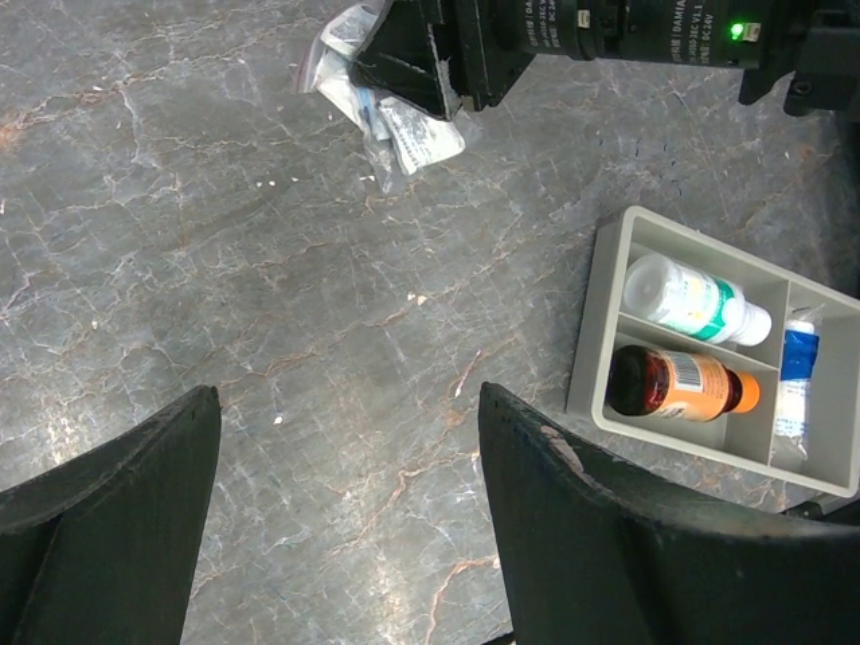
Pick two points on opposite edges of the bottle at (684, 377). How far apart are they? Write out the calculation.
Actual size ≈ 4.0 cm
Opposite edges: (681, 418), (686, 354)
Apparent size = √((686 - 681)² + (418 - 354)²) = 64 px
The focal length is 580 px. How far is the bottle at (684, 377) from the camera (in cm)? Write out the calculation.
Depth = focal length · actual size / apparent size = 580 · 4.0 / 64 = 36.2 cm
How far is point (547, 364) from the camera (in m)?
0.376
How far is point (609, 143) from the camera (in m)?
0.409
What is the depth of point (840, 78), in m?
0.180
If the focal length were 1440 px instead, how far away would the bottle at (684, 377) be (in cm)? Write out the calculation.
Depth = focal length · actual size / apparent size = 1440 · 4.0 / 64 = 90.0 cm
